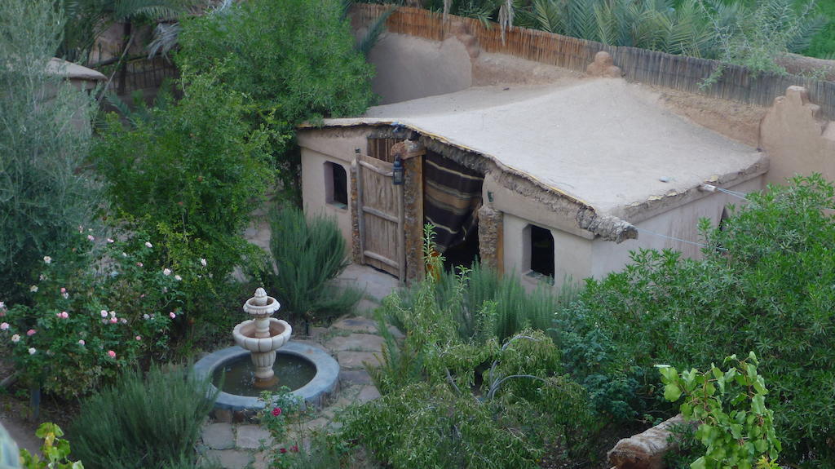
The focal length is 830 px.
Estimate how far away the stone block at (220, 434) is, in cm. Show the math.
Edge pixels: (202, 436), (235, 436)
Real size ≈ 30.2 cm
Size in pixels = 235 - 202 = 33 px
Distance = focal length × real size / size in pixels = 830 × 30.2 / 33 = 759.6 cm
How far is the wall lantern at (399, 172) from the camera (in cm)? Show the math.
Edge pixels: (398, 156), (398, 185)
Real size ≈ 37.2 cm
Size in pixels = 185 - 156 = 29 px
Distance = focal length × real size / size in pixels = 830 × 37.2 / 29 = 1064.7 cm
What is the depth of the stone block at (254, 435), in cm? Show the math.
Edge pixels: (235, 440), (270, 440)
Real size ≈ 32.5 cm
Size in pixels = 270 - 235 = 35 px
Distance = focal length × real size / size in pixels = 830 × 32.5 / 35 = 770.7 cm
